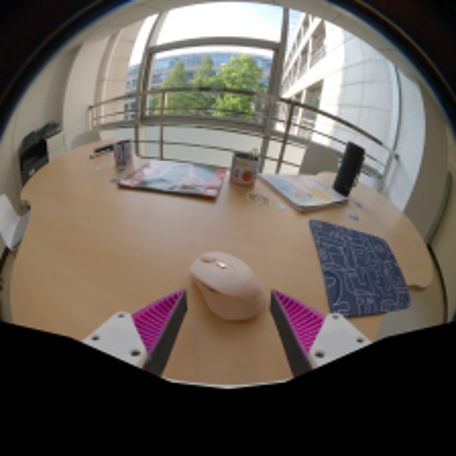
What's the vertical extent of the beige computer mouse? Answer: 3.9 cm.
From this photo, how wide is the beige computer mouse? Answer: 6.1 cm.
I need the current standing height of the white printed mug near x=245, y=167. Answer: 8.5 cm.
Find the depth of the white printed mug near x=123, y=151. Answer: 49.9 cm.
